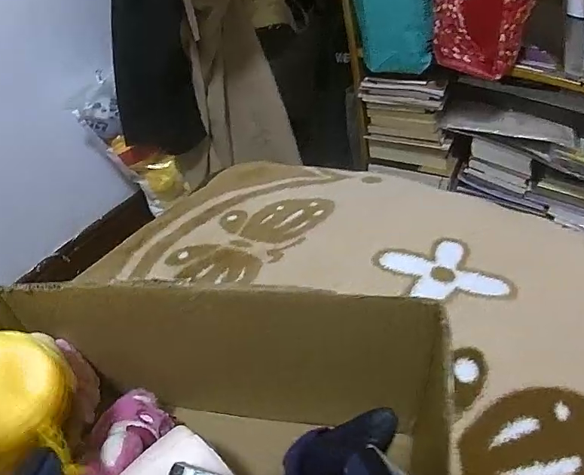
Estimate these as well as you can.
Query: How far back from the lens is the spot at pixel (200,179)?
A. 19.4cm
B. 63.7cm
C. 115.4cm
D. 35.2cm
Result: C
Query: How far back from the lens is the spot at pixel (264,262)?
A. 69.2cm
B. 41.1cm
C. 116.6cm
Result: B
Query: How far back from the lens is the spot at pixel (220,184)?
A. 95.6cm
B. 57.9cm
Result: B
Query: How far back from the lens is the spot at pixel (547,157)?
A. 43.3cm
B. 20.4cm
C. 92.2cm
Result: C
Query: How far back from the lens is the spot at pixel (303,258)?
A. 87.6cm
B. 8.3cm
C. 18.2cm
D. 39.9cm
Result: D
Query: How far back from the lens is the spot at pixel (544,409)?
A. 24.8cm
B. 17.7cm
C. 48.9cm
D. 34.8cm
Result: A
